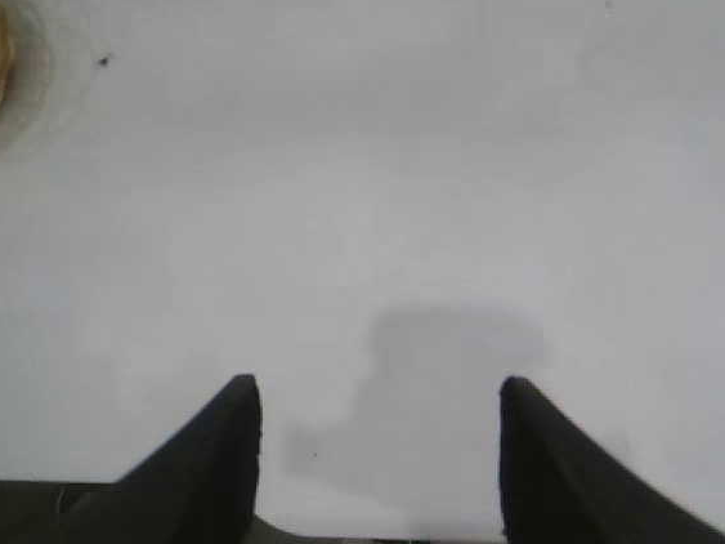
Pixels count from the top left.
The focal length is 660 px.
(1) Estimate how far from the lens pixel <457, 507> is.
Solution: 321 mm.
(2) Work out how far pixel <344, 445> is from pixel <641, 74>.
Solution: 242 mm.
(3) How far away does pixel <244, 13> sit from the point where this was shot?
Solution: 370 mm.
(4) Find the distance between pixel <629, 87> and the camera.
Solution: 335 mm.
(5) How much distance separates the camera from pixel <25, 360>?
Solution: 365 mm.
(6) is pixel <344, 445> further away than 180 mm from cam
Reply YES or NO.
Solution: YES.
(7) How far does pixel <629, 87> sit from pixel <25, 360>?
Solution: 349 mm.
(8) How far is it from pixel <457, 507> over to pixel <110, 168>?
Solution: 257 mm.
